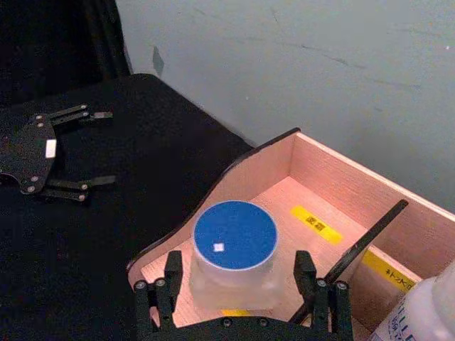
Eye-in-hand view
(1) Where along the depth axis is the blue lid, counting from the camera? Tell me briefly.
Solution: Looks like 0.163 m.
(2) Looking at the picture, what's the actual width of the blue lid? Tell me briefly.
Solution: 0.049 m or so.
